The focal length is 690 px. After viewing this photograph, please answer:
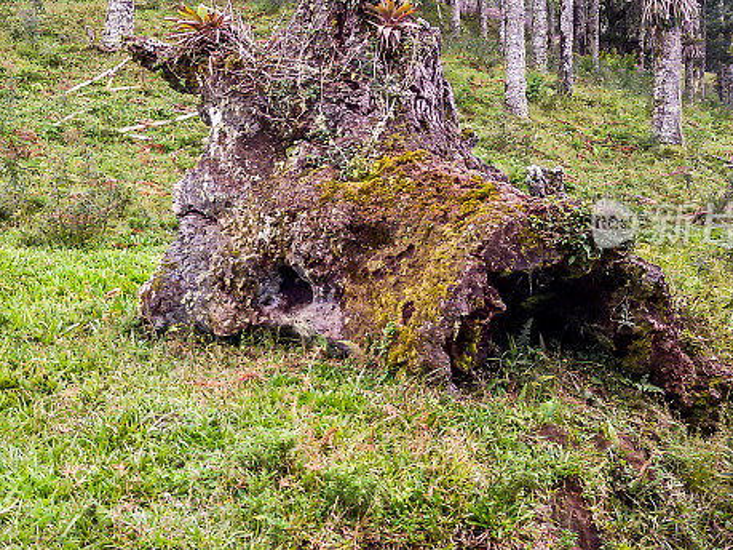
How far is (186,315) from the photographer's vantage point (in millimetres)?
5288

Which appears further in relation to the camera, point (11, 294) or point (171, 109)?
point (171, 109)

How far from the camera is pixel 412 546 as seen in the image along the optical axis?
11.3ft

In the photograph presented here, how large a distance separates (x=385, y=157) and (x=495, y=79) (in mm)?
14363

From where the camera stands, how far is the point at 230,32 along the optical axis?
565 cm

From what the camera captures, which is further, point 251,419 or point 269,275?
point 269,275

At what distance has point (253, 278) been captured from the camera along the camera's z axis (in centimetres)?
525

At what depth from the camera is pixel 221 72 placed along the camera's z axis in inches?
225

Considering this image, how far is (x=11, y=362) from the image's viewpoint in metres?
4.64

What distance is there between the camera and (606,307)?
4916 millimetres

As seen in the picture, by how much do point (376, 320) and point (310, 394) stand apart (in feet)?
2.31

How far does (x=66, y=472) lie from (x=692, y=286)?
18.8ft

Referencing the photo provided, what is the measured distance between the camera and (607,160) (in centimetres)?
1427

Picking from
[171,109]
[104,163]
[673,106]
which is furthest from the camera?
[673,106]

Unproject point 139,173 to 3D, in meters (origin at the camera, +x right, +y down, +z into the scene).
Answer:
(-3.44, -1.54, 10.12)

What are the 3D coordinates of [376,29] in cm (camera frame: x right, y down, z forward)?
(7, -211, 582)

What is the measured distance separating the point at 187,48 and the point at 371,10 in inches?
62.5

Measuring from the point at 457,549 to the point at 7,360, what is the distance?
319cm

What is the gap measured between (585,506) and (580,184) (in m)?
8.74

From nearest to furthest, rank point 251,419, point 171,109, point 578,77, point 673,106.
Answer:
point 251,419
point 171,109
point 673,106
point 578,77

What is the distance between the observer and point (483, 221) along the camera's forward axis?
14.9 ft

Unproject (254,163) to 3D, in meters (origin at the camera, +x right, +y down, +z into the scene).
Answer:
(-0.95, -0.94, 5.74)
